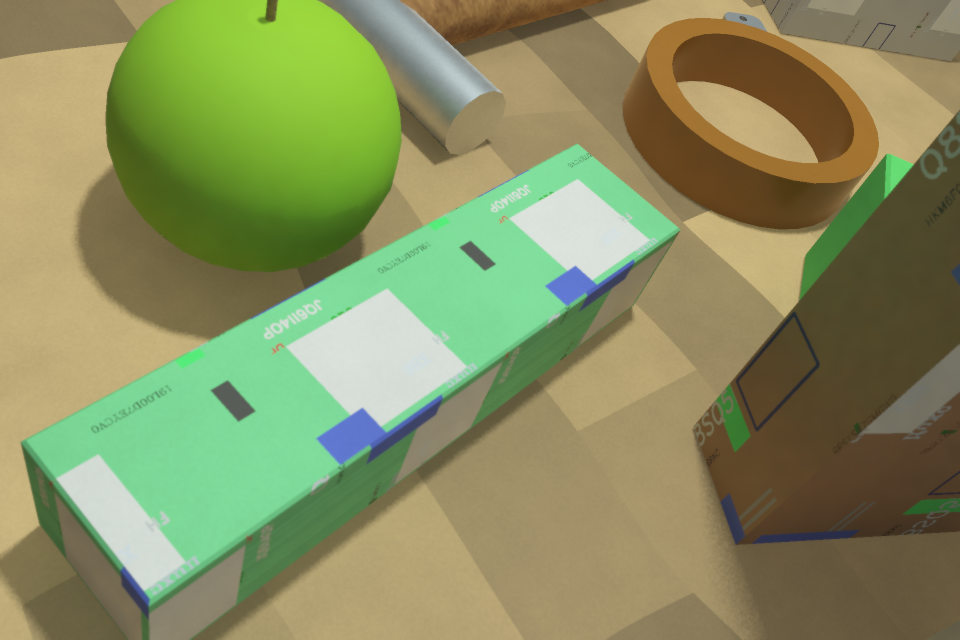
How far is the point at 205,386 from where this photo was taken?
0.192m

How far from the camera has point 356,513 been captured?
0.730ft

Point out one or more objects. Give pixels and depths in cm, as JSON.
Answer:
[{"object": "box", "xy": [333, 395], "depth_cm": 19.9}]

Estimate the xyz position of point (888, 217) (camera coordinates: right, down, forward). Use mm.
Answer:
(88, -22, 197)

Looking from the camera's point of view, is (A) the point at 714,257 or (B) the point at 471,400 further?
(A) the point at 714,257

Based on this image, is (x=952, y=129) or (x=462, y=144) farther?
(x=462, y=144)

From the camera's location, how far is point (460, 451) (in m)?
0.244

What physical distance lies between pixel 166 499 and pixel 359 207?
0.302ft

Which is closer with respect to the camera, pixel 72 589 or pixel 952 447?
pixel 72 589

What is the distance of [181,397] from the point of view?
18.9 cm

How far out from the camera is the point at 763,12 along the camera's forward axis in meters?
0.445

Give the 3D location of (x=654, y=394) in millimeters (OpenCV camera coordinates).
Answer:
(53, 22, 274)

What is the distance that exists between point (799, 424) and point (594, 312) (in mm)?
65

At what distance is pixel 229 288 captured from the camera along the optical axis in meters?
0.256

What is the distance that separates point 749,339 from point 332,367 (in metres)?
0.155

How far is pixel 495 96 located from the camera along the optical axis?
0.306m

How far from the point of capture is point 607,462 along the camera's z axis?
0.254 m

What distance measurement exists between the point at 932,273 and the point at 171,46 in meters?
0.176
